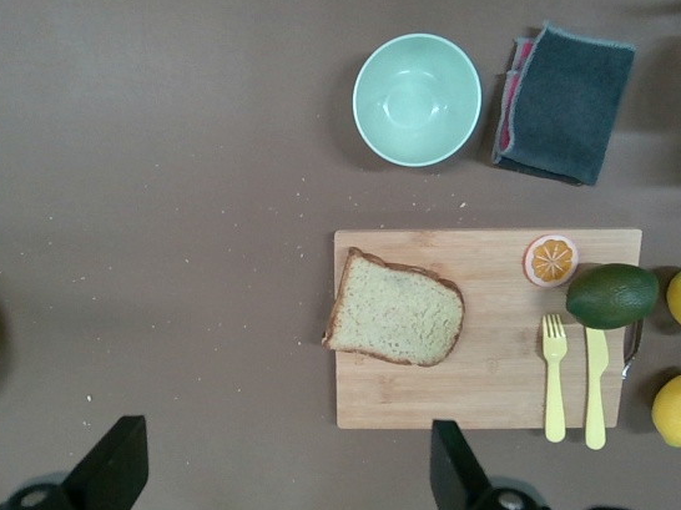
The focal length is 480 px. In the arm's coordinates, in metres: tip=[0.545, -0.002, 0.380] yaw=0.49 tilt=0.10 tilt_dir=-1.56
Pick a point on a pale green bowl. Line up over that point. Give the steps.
Pale green bowl: pixel (417, 97)
Spot straight below the gripper: (327, 240)
Error right in the picture ≈ 0.093 m
Error up in the picture ≈ 0.150 m
Picture right, in the arm's axes = (cos(yaw), sin(yaw)) = (cos(0.49), sin(0.49)) = (0.882, 0.471)
Picture up, in the arm's axes = (-sin(yaw), cos(yaw)) = (-0.471, 0.882)
Move = error right · picture right + error up · picture up = 0.093 · (0.882, 0.471) + 0.150 · (-0.471, 0.882) = (0.011, 0.176) m
New position = tip + move = (0.545, -0.002) + (0.011, 0.176) = (0.556, 0.174) m
Length of the move = √(0.011² + 0.176²) = 0.176 m
Lined up to begin with (within 0.02 m)? 0.176 ≥ 0.02, so no
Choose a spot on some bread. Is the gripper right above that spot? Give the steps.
Bread: pixel (398, 314)
Spot straight below the gripper: (327, 240)
Error right in the picture ≈ 0.077 m
Error up in the picture ≈ -0.076 m
Picture right, in the arm's axes = (cos(yaw), sin(yaw)) = (cos(0.49), sin(0.49)) = (0.882, 0.471)
Picture up, in the arm's axes = (-sin(yaw), cos(yaw)) = (-0.471, 0.882)
Move = error right · picture right + error up · picture up = 0.077 · (0.882, 0.471) + (-0.076) · (-0.471, 0.882) = (0.104, -0.031) m
New position = tip + move = (0.545, -0.002) + (0.104, -0.031) = (0.649, -0.033) m
Length of the move = √(0.104² + (-0.031)²) = 0.109 m
Lined up (within 0.02 m)? 0.109 ≥ 0.02, so no
